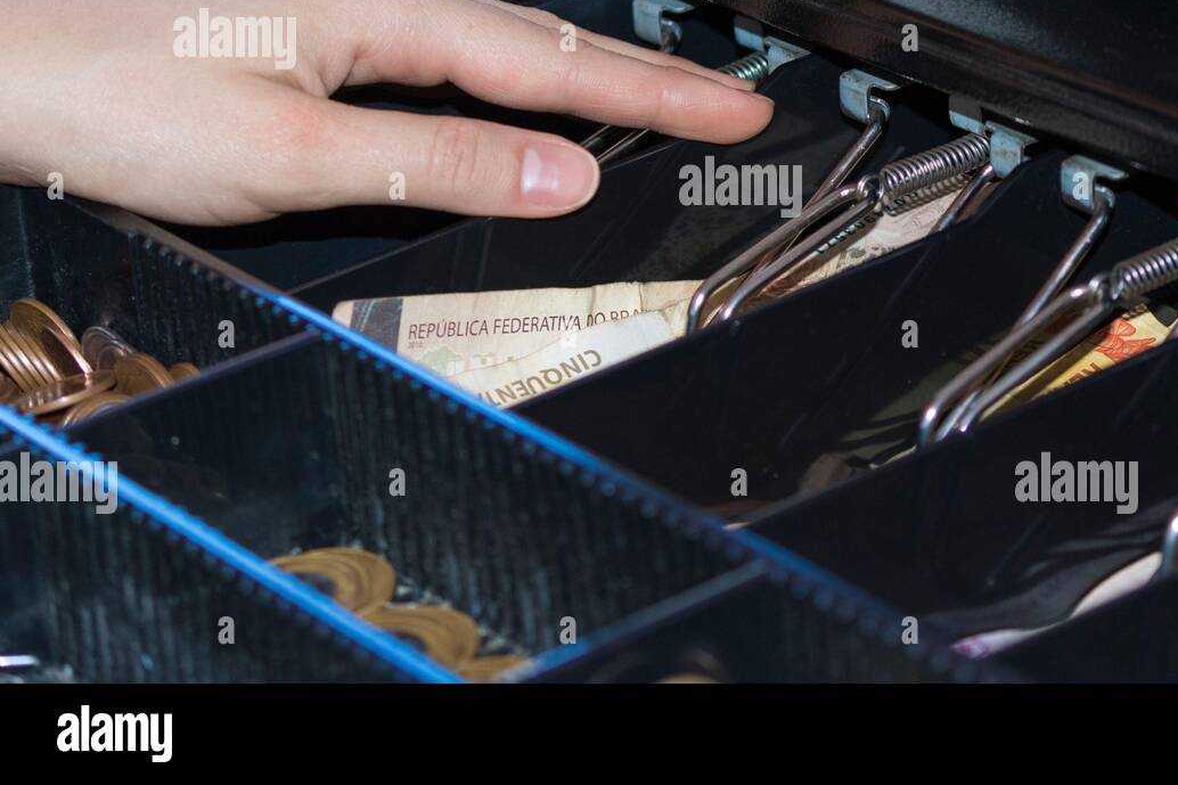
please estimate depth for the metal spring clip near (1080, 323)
~51.8 centimeters
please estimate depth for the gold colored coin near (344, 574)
~49.8 centimeters
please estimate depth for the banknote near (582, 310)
~58.0 centimeters
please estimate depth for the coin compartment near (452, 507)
~48.6 centimeters
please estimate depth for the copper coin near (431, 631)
~48.1 centimeters
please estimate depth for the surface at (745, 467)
~54.4 centimeters
